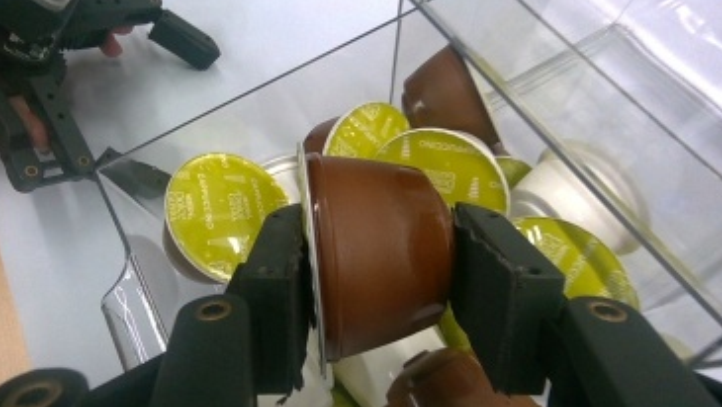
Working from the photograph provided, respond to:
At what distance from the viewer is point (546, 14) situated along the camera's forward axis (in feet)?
1.02

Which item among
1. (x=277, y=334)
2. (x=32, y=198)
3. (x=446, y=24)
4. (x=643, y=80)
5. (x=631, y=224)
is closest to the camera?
(x=277, y=334)

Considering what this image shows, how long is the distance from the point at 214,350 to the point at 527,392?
0.06m

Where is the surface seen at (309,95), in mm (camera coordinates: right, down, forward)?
(-33, -69, 278)

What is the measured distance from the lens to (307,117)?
10.64 inches

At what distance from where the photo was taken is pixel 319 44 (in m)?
0.30

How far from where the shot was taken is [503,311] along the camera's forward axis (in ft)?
0.24

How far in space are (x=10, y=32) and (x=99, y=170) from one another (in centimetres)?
7.0

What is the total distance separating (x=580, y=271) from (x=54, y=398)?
0.13 m

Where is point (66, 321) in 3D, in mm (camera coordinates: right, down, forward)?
(-152, 61, 213)

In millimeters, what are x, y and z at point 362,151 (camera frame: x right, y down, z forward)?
(1, -20, 165)

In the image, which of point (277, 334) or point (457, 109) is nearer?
point (277, 334)

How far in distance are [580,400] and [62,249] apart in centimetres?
25.9

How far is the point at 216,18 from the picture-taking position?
1.016ft

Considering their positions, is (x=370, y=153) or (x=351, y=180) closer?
(x=351, y=180)

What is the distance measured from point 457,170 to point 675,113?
206 mm

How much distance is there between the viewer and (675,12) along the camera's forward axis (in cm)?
31.1

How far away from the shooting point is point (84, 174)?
20.4cm

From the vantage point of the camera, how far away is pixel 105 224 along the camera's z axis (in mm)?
237

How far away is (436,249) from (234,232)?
0.09 m

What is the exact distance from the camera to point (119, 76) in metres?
0.28

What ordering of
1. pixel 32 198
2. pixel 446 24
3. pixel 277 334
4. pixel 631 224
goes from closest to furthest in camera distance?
pixel 277 334
pixel 631 224
pixel 446 24
pixel 32 198
